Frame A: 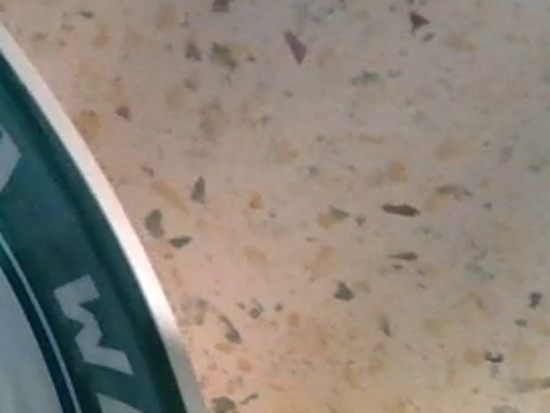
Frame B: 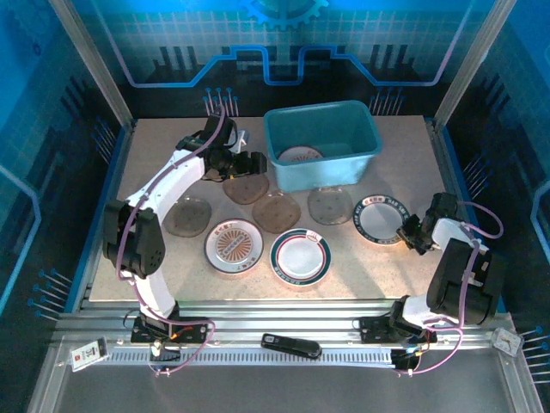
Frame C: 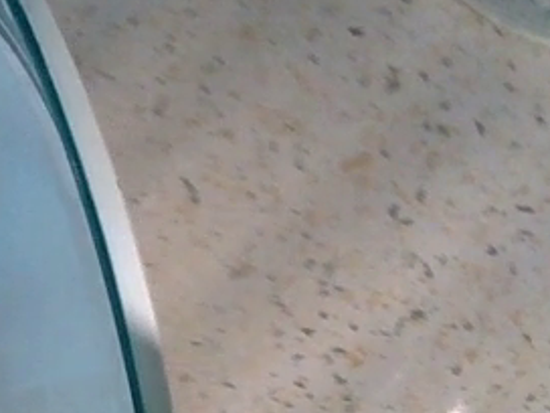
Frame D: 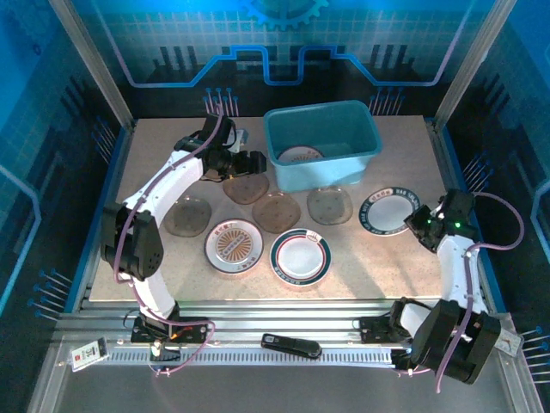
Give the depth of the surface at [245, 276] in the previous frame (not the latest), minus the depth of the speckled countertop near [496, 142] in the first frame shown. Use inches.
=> 4.8 inches.
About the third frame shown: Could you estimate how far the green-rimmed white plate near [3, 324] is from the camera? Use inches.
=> 6.4 inches.
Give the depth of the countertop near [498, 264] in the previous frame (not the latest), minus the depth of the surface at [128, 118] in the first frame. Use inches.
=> 3.5 inches.
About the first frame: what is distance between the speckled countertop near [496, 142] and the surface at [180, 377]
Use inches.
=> 1.5 inches.
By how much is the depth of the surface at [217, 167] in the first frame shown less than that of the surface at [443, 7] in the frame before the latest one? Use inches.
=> 3.8 inches.
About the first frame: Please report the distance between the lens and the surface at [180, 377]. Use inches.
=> 2.8 inches.
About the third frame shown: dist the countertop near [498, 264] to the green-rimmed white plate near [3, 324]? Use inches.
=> 4.3 inches.
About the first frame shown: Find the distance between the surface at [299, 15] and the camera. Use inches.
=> 3.3 inches.
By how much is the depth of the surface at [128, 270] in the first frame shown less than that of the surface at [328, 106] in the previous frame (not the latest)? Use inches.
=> 4.9 inches.
